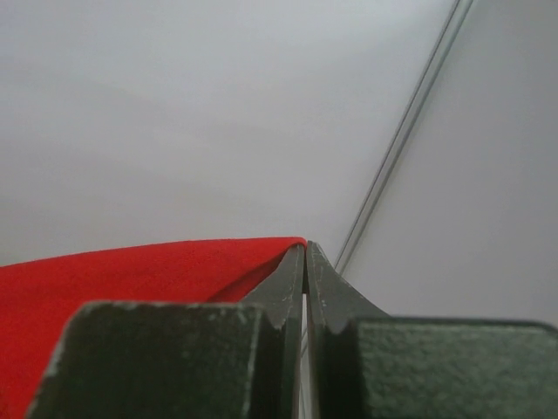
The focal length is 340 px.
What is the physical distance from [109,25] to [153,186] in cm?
31.0

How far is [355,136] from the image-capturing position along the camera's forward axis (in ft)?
2.51

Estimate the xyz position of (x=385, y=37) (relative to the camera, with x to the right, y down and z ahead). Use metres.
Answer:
(0.215, -0.357, 0.684)

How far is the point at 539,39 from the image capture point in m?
0.54

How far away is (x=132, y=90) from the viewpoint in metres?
0.66

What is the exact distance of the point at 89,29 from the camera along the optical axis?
0.60 meters

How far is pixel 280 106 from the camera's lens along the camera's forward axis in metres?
0.71

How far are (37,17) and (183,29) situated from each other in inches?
9.70

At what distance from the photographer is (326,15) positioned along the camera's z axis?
0.65 meters

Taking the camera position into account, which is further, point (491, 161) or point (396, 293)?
point (396, 293)

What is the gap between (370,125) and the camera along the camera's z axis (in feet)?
2.49

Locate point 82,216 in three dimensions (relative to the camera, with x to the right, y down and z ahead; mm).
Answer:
(-436, 6, 745)

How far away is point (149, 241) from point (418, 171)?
632mm

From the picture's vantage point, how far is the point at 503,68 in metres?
0.59

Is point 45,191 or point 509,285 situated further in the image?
point 45,191

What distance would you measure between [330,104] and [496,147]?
1.068 ft

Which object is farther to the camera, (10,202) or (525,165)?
(10,202)

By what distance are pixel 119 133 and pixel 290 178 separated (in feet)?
1.23

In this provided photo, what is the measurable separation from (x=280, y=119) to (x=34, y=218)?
0.57m

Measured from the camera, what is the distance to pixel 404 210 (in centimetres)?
77.0

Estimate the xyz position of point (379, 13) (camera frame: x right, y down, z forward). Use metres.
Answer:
(0.196, -0.395, 0.663)
